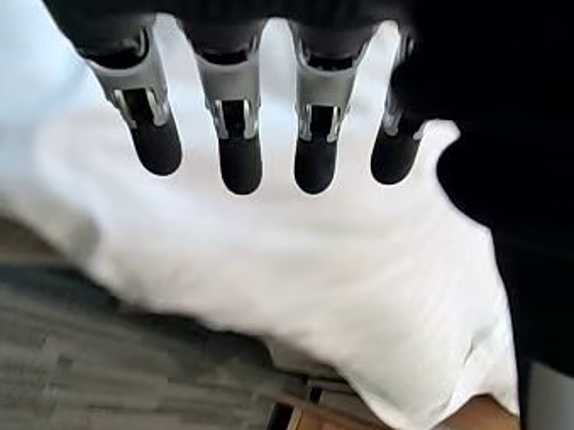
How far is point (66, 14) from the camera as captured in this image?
0.311ft

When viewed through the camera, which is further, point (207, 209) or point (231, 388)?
point (231, 388)

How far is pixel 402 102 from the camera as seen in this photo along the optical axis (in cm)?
8.8

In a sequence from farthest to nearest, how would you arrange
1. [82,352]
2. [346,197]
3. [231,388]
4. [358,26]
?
[231,388]
[82,352]
[346,197]
[358,26]

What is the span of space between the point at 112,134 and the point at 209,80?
19.0 cm

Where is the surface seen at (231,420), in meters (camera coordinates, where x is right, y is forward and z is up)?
(-0.175, 1.563, -0.631)

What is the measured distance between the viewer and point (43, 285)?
0.893 metres

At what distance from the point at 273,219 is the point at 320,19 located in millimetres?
257

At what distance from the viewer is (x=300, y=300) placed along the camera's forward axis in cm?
39.6

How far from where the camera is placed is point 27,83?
324mm

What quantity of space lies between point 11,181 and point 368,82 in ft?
0.718

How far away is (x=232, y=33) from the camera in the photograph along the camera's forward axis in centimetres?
11.0

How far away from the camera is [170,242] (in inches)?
13.02

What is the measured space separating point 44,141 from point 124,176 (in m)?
0.046

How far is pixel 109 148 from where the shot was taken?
12.28 inches

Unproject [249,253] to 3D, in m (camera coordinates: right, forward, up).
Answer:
(-0.025, 0.349, -0.025)

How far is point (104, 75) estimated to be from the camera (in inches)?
4.97

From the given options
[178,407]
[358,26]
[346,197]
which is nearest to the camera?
[358,26]

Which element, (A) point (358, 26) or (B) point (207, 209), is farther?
(B) point (207, 209)

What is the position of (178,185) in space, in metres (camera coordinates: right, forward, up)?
(-0.064, 0.324, 0.017)

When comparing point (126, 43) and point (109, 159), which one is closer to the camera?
point (126, 43)

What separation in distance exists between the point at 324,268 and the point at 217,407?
122.9 cm

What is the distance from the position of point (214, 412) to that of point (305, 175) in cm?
142.8
